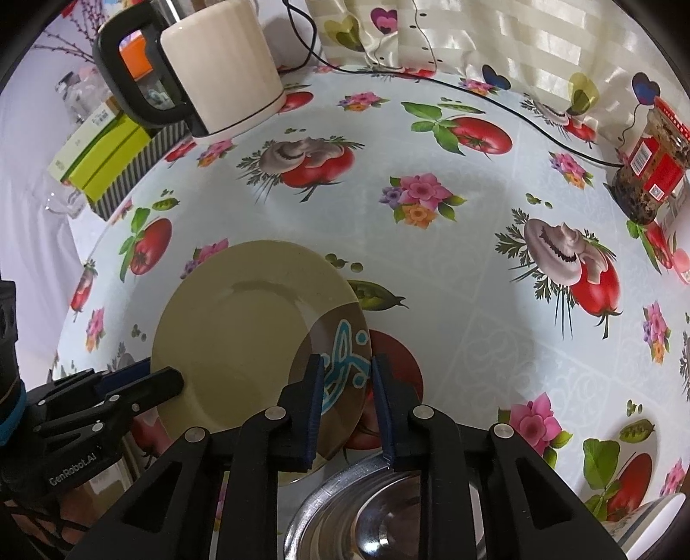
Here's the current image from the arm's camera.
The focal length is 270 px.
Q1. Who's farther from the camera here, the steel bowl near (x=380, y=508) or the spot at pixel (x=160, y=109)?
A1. That's the spot at pixel (x=160, y=109).

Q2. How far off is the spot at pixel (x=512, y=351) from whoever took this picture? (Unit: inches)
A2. Roughly 5.0 inches.

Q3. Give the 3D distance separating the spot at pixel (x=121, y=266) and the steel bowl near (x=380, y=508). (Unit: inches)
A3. ~12.7 inches

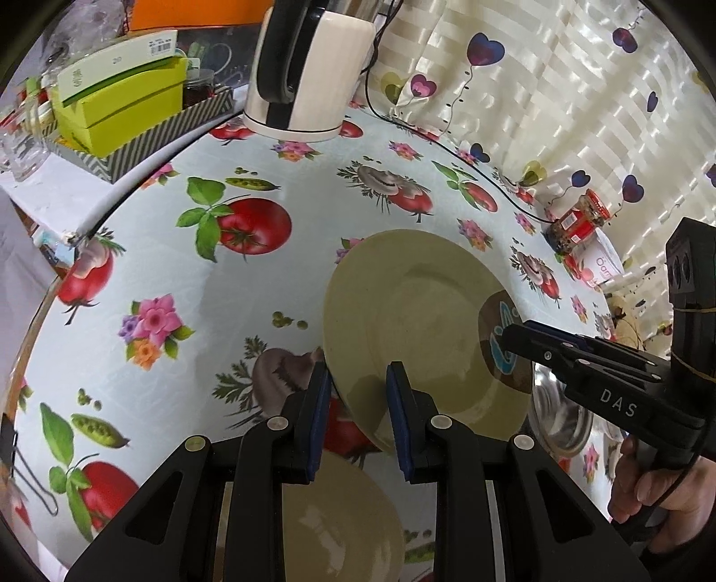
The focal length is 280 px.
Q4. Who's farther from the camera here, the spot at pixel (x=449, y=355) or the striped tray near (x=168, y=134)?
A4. That's the striped tray near (x=168, y=134).

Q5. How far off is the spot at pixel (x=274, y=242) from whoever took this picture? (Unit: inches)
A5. Roughly 8.5 inches.

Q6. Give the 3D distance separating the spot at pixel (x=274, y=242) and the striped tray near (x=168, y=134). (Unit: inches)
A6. ~8.7 inches

